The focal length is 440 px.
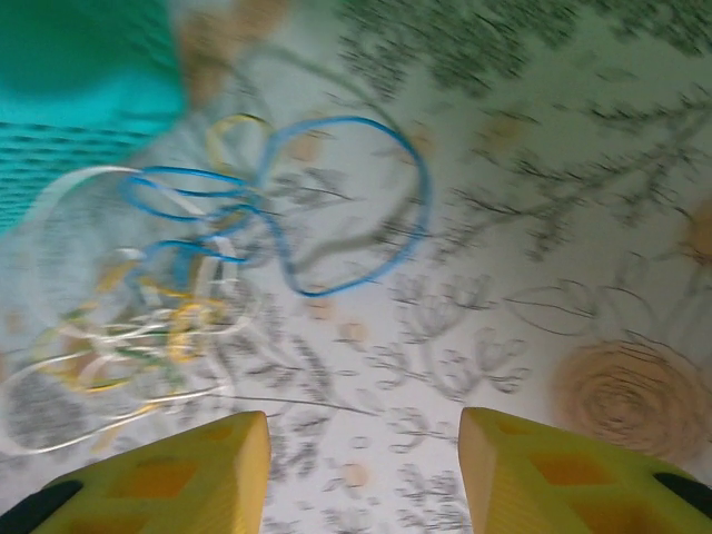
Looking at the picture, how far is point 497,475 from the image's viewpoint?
2.78 inches

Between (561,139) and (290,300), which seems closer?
(561,139)

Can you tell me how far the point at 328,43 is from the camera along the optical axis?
16.8cm

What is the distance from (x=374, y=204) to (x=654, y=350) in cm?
9.9

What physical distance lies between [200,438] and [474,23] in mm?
146

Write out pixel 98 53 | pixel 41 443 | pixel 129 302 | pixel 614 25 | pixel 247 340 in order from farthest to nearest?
pixel 41 443
pixel 129 302
pixel 247 340
pixel 98 53
pixel 614 25

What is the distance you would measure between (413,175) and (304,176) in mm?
46

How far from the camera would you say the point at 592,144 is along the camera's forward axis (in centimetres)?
12.8

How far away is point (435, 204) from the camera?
0.150 meters

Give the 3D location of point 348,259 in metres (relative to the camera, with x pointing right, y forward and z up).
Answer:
(-0.004, 0.165, 0.003)

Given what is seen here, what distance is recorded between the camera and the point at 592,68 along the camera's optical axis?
5.02 inches

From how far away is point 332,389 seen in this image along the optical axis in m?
0.168

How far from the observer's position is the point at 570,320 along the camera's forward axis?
0.131 m

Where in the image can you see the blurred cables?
[224, 246]

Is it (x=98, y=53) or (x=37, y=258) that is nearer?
(x=98, y=53)

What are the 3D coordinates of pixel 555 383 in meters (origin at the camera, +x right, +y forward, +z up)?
(0.060, 0.132, -0.036)

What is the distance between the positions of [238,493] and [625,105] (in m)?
0.139

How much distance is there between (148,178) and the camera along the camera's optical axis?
0.216 metres
